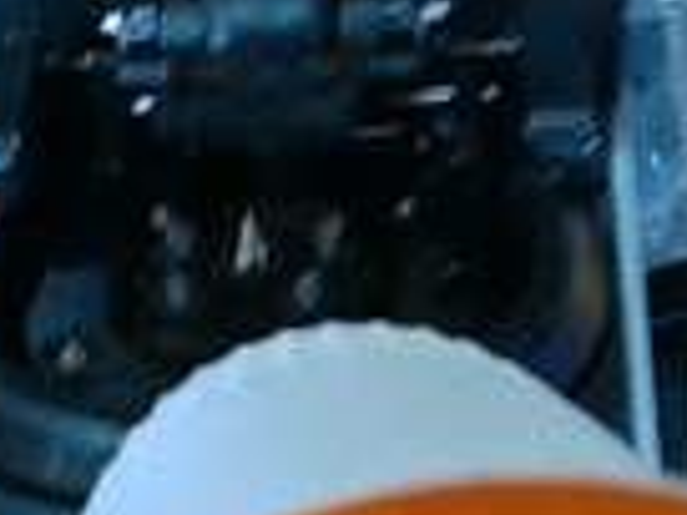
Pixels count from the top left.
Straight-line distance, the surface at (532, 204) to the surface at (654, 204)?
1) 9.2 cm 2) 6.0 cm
1
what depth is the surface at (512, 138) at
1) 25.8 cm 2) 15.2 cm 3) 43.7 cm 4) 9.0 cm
1
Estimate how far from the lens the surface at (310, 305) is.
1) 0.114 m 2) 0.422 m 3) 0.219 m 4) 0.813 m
3
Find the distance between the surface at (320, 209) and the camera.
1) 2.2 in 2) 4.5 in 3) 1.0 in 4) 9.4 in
4
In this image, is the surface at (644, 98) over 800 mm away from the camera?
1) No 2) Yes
1
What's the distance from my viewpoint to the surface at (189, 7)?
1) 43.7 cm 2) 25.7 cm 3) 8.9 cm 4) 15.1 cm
2
